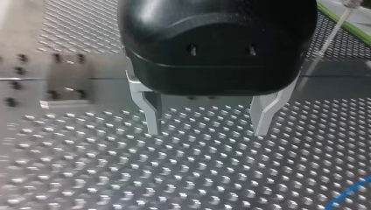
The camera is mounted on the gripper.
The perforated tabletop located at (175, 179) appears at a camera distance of 26.7 cm.
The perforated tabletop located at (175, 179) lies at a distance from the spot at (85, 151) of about 9.4 cm.
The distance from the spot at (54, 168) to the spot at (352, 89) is 48.4 cm.
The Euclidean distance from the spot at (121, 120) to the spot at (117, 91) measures 5.3 cm.
